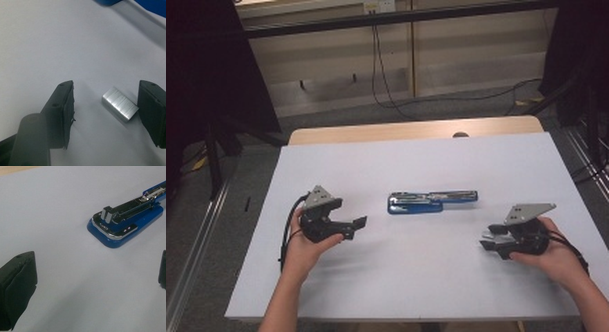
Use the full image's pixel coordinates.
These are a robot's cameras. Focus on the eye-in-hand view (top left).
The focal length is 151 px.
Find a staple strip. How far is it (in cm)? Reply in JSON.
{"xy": [119, 104], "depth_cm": 10.8}
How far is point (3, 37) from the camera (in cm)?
15.0
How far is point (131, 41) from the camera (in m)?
0.142
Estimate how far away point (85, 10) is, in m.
0.166
